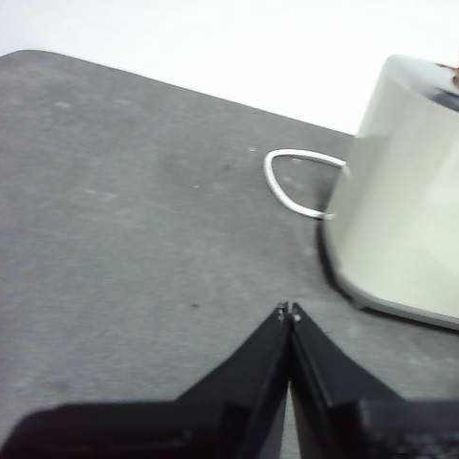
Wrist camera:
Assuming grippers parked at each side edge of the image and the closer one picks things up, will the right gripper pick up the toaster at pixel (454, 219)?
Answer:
Yes.
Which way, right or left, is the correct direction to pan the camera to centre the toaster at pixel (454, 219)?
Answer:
Right.
